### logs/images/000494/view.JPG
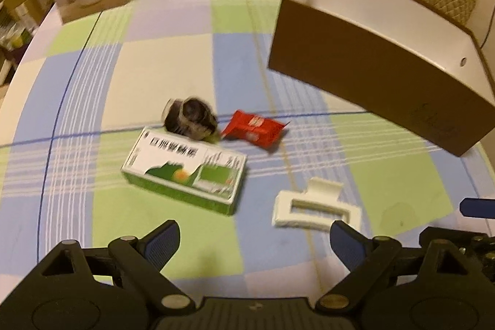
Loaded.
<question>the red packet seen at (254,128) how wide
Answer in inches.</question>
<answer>1.3</answer>
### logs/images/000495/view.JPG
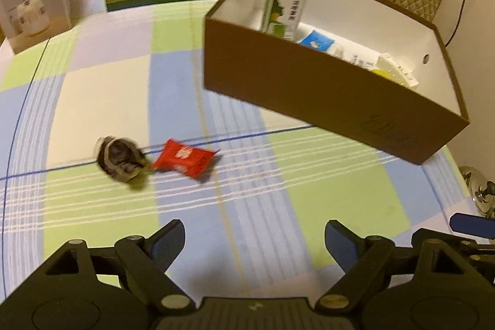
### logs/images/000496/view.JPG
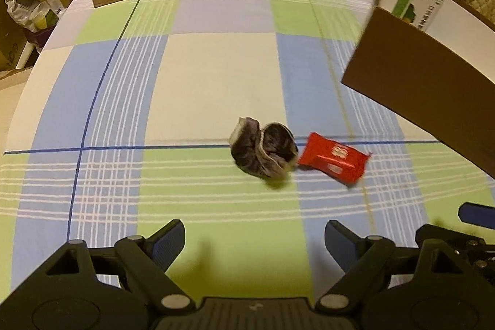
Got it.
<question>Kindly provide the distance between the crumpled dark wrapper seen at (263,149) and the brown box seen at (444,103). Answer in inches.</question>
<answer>8.9</answer>
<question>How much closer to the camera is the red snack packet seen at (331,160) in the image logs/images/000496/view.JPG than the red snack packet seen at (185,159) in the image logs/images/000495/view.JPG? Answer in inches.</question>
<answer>1.5</answer>
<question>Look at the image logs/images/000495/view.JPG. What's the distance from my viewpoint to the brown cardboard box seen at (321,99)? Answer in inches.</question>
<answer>12.4</answer>
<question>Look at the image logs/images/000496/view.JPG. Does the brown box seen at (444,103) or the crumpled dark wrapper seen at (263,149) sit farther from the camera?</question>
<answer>brown box</answer>
